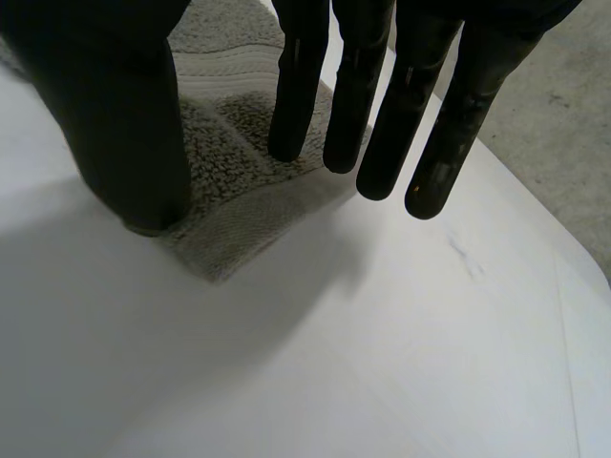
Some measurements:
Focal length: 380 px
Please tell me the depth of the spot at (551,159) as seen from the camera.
54.9 cm
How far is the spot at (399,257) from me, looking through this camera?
21.3 cm
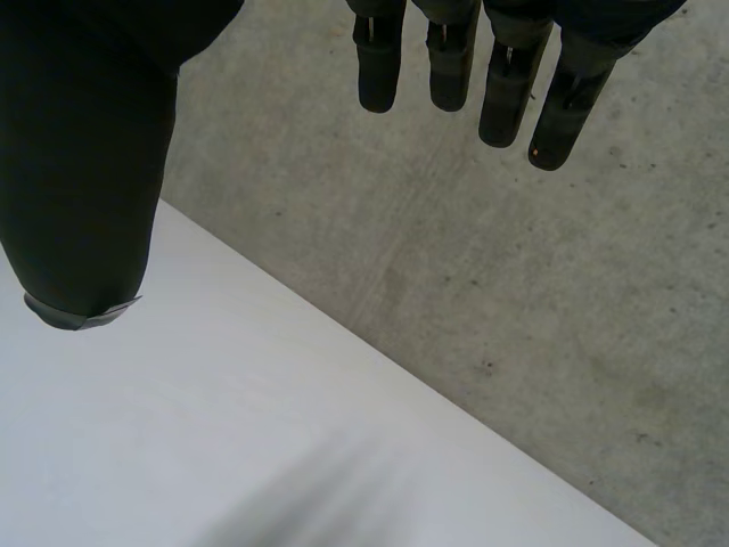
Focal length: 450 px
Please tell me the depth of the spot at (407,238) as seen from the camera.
68.1 cm
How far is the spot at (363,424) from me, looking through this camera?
48.0 cm
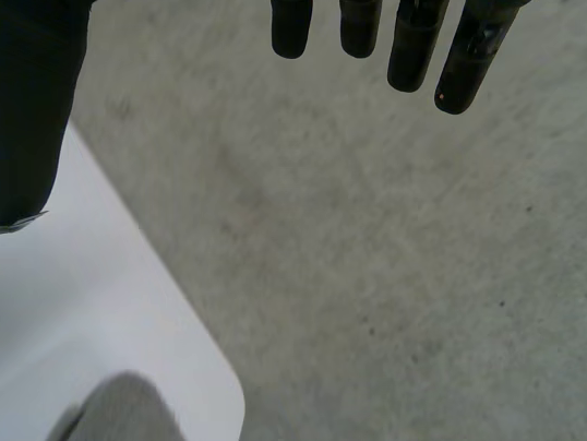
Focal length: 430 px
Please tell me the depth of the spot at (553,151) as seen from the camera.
53.5 cm
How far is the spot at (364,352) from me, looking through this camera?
62.8 cm
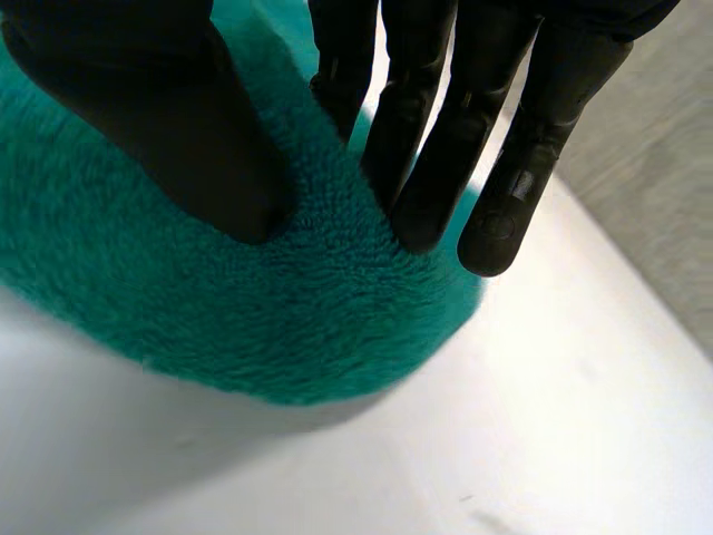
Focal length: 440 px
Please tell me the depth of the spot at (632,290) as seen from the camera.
46.7 cm
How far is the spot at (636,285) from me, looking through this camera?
48.6 cm
